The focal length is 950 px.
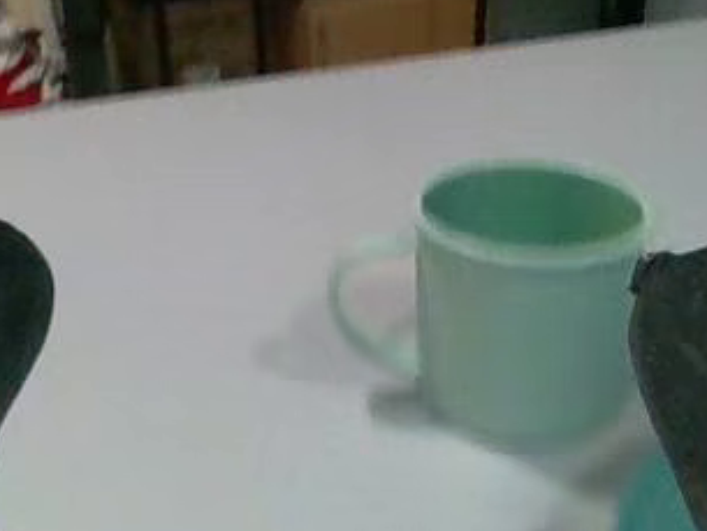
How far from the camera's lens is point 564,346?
0.312 m

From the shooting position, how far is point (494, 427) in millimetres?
332

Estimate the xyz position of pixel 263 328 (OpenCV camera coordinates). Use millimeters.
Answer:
(-38, 26, 391)

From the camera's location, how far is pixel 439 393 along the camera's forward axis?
0.338 meters

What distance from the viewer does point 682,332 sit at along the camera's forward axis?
0.093 m

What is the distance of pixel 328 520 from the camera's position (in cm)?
30.1

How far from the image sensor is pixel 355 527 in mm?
300

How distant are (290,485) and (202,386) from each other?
63 mm

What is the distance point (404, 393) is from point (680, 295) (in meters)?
0.264

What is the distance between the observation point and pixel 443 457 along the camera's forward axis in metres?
0.326

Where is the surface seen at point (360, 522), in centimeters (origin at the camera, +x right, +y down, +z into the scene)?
(0.1, 8.0, 30.2)

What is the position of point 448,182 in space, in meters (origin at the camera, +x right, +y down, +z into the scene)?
(0.033, -0.030, 0.339)

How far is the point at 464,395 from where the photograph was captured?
330mm

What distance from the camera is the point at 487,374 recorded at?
32.1 cm
